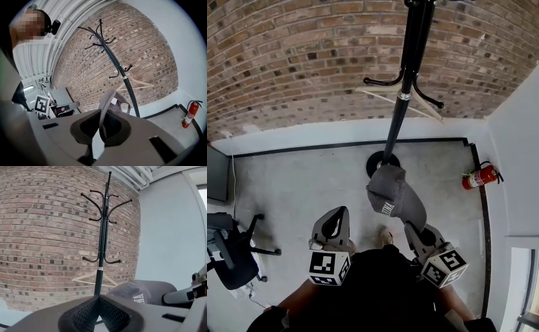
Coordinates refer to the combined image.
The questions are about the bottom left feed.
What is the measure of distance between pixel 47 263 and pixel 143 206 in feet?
6.239

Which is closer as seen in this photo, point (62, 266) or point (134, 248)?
point (62, 266)

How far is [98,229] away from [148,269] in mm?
1077

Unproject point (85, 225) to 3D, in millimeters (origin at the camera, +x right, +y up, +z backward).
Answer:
(-203, 268, -769)

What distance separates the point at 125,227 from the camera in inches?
43.91

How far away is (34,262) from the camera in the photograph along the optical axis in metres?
0.489

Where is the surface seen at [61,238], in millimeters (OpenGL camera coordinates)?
(-411, 109, -637)

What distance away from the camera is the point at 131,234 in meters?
1.189

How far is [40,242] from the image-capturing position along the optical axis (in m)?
0.531

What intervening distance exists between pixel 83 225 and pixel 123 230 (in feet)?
1.970

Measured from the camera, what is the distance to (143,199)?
52.82 inches

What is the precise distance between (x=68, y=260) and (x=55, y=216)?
18.32 inches

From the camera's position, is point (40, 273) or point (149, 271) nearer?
point (40, 273)

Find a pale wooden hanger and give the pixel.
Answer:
[85, 276]

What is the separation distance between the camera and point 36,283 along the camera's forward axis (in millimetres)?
475

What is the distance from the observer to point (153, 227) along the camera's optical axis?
1.169m

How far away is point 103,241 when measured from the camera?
1.739ft

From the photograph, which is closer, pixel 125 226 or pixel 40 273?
pixel 40 273
